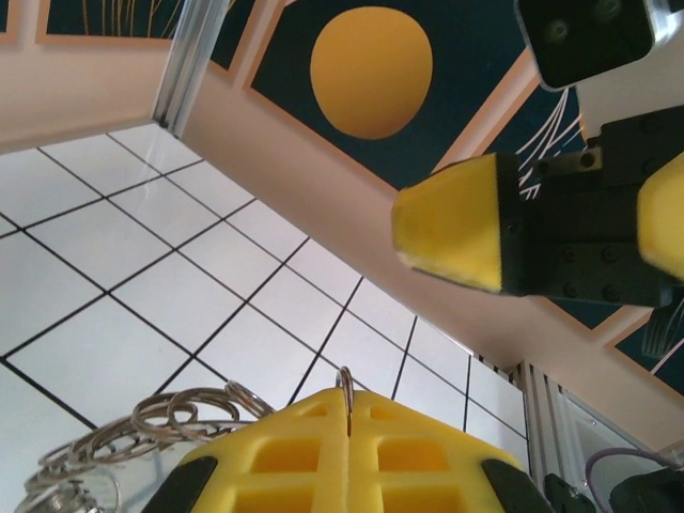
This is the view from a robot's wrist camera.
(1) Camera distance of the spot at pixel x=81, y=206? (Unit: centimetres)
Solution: Around 45.0 cm.
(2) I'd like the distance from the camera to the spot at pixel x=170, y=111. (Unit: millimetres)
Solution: Looks like 692 mm.
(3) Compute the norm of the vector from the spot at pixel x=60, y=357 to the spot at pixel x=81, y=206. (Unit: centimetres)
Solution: ~18.9 cm
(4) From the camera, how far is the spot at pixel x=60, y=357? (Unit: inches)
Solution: Approximately 12.9 in.
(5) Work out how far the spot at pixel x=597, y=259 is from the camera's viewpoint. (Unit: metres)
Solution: Around 0.164 m.
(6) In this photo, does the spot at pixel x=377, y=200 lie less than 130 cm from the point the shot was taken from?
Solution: Yep.
